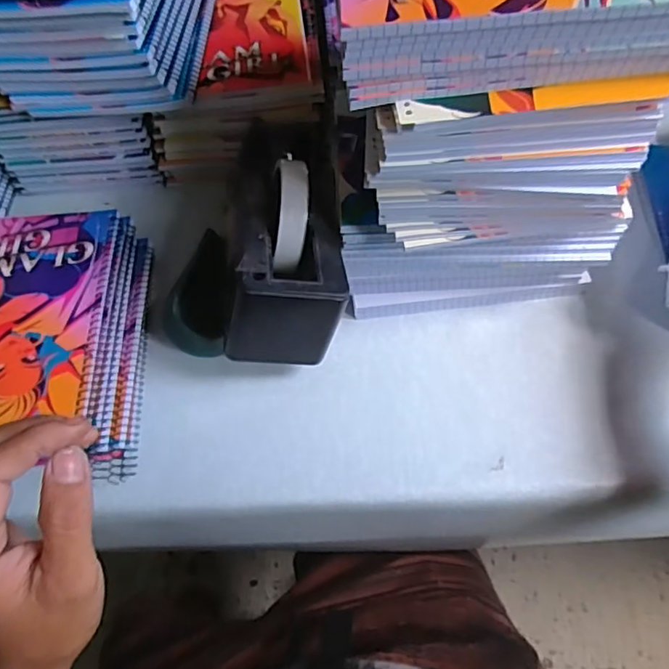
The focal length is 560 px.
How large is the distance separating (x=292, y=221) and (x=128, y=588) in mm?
1001

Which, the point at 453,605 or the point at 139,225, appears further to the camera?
the point at 139,225

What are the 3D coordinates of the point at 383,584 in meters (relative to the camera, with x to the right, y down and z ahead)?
(0.040, 0.214, 0.504)

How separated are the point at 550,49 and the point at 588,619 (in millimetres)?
1152

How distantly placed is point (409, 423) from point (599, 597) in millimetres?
938

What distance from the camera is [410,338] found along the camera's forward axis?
1.571ft

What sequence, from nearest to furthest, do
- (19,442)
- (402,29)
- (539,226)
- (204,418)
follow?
1. (19,442)
2. (402,29)
3. (539,226)
4. (204,418)

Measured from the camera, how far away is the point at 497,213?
0.363 metres

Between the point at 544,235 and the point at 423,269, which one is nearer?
the point at 544,235

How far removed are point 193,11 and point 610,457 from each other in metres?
0.515

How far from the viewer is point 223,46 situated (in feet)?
1.608

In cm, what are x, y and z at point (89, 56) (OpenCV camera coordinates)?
(-19.6, -22.3, 41.3)

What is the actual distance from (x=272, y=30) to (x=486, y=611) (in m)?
0.545

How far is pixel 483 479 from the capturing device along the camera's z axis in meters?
0.423

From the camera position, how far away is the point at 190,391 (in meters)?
0.453

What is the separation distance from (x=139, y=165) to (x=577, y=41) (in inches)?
16.31

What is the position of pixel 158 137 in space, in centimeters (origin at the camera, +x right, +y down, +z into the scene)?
(-17.0, -19.0, 50.8)

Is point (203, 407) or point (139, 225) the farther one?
point (139, 225)

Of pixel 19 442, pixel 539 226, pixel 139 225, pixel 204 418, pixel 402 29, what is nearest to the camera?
pixel 19 442

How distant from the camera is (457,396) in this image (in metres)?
0.454

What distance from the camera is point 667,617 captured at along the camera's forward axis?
1.120 metres

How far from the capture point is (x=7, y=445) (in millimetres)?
218

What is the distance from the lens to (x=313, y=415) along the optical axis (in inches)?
17.53
